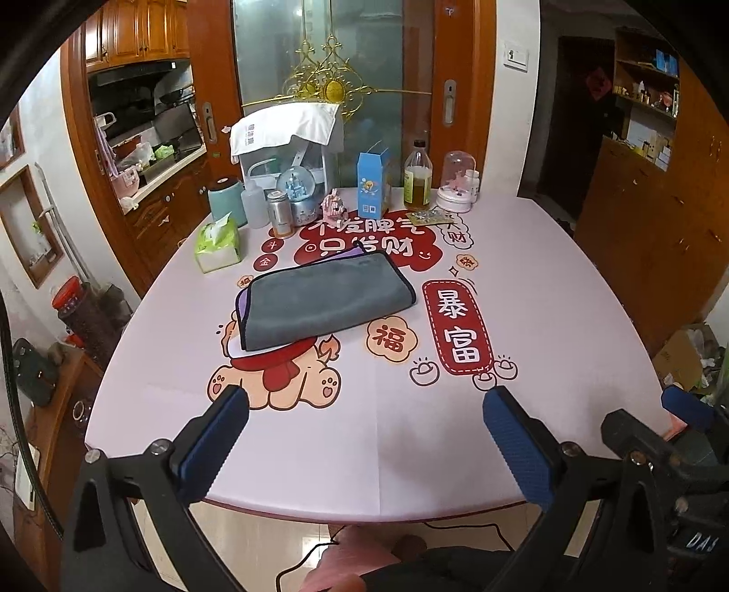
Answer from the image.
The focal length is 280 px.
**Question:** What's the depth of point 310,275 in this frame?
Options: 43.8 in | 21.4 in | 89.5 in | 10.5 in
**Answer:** 21.4 in

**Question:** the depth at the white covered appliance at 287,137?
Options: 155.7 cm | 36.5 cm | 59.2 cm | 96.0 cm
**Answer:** 59.2 cm

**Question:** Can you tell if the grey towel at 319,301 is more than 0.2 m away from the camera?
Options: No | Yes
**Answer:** Yes

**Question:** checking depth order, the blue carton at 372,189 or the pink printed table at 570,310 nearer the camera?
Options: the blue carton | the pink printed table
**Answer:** the pink printed table

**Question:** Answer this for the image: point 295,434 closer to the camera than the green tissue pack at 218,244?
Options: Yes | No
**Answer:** Yes

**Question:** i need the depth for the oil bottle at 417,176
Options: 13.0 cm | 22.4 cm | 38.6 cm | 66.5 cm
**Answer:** 66.5 cm

